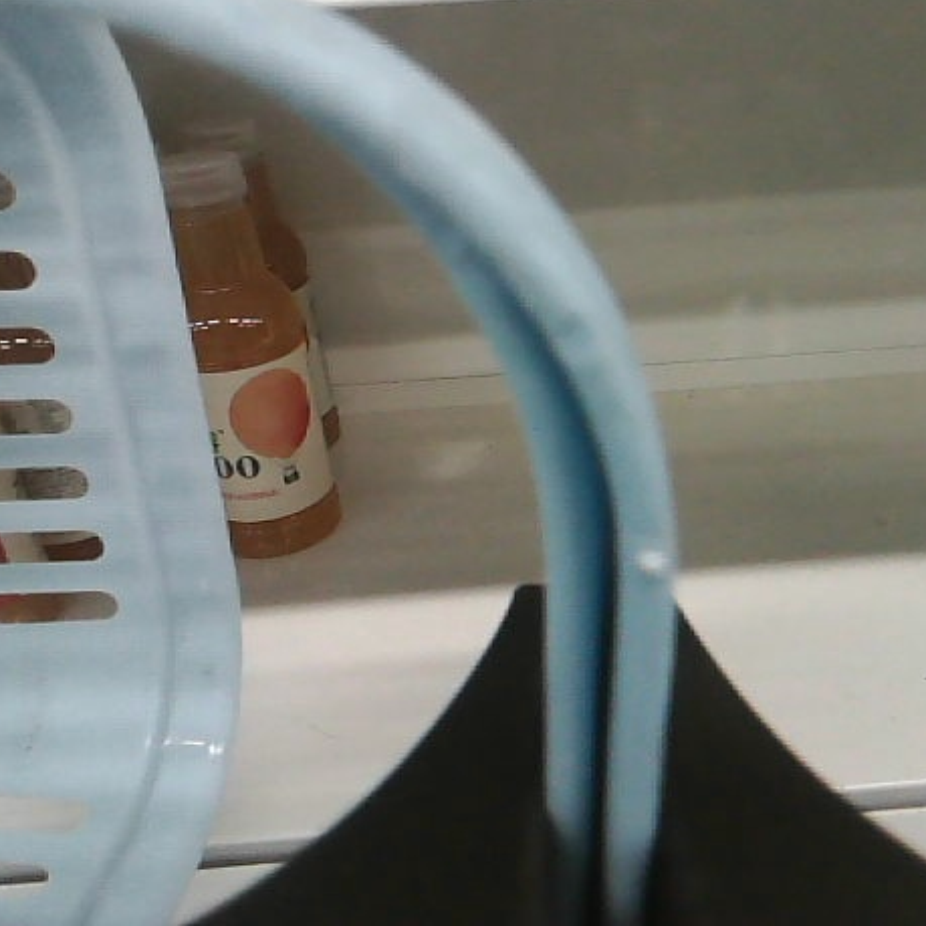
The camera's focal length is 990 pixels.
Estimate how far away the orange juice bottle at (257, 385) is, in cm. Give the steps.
Real span ≈ 19.0 cm
Opposite edges: (211, 153), (291, 551)
Span in pixels = √((291 - 211)² + (551 - 153)²) = 406 px
Depth = focal length × real span / span in pixels = 990 × 19.0 / 406 = 46.3 cm
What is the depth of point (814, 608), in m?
0.43
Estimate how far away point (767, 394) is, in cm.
61.8
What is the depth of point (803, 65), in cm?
57.0
